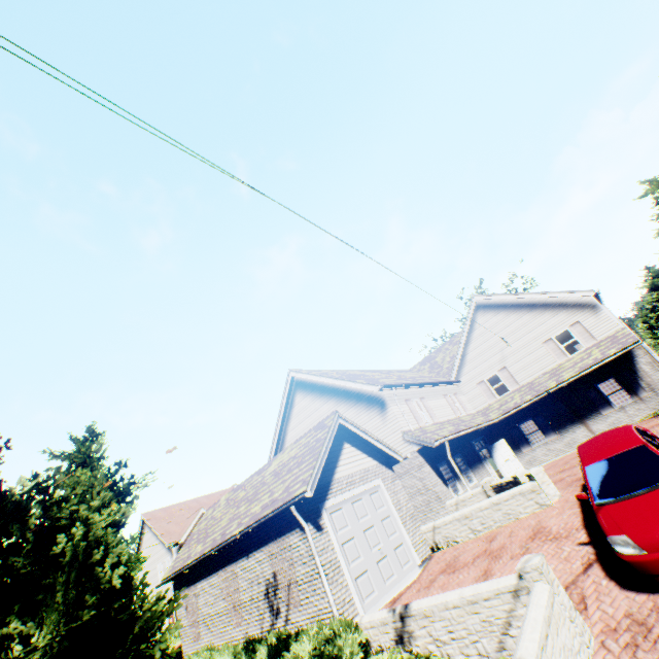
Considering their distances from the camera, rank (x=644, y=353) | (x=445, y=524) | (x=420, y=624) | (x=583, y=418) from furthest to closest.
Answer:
1. (x=583, y=418)
2. (x=644, y=353)
3. (x=445, y=524)
4. (x=420, y=624)

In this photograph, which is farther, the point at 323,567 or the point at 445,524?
the point at 445,524

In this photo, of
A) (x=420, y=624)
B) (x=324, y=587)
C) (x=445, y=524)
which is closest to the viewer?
(x=420, y=624)

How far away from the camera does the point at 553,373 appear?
20.3 m

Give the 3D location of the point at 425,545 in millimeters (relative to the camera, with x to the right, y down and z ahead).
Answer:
(3593, 8051, 12297)

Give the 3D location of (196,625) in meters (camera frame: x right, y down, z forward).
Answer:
(-5.40, 12.00, 13.35)

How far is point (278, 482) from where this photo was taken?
476 inches

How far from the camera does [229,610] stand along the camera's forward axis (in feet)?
39.3

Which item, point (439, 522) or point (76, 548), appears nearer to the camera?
point (76, 548)

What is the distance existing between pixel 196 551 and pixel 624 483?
15226 millimetres

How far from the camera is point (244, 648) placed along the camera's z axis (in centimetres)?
1024

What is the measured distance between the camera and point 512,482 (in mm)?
12047

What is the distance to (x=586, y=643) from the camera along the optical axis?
538 centimetres

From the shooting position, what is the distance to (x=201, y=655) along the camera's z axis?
461 inches

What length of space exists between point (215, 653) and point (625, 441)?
1413 cm

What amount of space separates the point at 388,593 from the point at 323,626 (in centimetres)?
247

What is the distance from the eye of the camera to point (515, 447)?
21.7 metres

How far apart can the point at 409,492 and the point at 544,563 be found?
10268 mm

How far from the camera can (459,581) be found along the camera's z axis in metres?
9.12

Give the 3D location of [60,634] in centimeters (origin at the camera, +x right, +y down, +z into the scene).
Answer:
(-304, 345, 372)

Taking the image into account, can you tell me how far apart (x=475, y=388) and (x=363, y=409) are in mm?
10363

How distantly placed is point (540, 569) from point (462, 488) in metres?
11.4

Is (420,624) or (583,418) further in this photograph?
(583,418)
